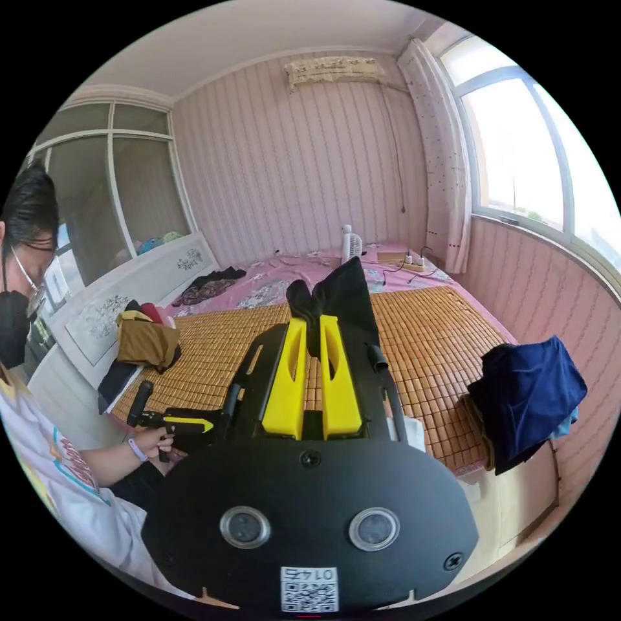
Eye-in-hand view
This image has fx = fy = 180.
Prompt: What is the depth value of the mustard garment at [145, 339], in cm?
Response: 71.4 cm

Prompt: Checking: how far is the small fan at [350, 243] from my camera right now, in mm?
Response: 1263 mm

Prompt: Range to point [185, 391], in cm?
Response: 61.1 cm

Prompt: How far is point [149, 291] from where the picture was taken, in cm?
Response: 123.4 cm

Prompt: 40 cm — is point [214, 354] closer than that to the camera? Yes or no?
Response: no

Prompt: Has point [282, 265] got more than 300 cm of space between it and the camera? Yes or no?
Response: no

